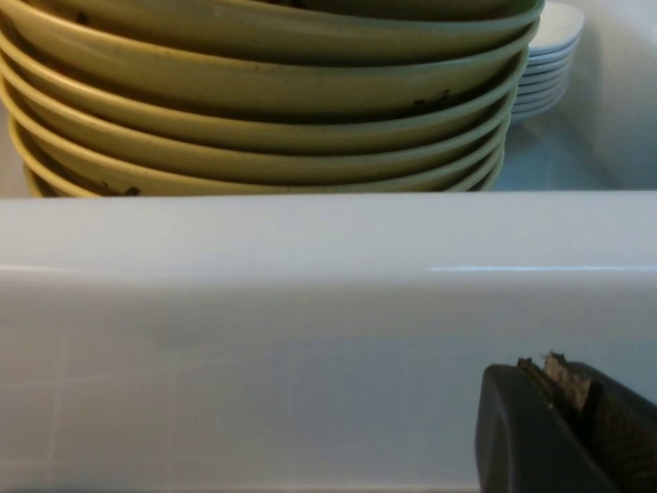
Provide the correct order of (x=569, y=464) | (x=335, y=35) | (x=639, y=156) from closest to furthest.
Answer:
(x=569, y=464) < (x=335, y=35) < (x=639, y=156)

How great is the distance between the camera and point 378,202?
0.370 ft

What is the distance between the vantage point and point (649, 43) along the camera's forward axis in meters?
0.38

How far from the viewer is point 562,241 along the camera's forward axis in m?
0.10

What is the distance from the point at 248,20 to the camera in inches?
5.82

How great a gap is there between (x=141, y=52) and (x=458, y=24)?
0.08 metres

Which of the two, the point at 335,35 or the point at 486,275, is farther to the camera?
the point at 335,35

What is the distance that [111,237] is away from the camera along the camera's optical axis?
106 millimetres

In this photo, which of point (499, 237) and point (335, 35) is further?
point (335, 35)

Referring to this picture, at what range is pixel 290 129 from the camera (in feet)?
0.53

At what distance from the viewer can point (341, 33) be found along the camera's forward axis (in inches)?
5.99

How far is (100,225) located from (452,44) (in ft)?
0.35

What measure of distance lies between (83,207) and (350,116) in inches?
3.23

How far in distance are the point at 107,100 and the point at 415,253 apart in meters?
0.10

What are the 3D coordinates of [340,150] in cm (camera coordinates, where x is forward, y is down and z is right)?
(17.2, -2.7, 0.3)

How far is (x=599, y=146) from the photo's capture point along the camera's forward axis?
42.1 cm

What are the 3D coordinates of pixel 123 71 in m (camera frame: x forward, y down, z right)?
(0.160, -0.045, -0.053)

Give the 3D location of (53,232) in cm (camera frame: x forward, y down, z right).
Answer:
(10.7, -0.2, -4.8)

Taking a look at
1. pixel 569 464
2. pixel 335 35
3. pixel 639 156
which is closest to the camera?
pixel 569 464

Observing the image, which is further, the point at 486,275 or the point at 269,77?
the point at 269,77

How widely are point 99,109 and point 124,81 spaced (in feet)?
0.03

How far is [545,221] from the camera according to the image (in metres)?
0.11

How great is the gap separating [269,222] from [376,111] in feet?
0.24
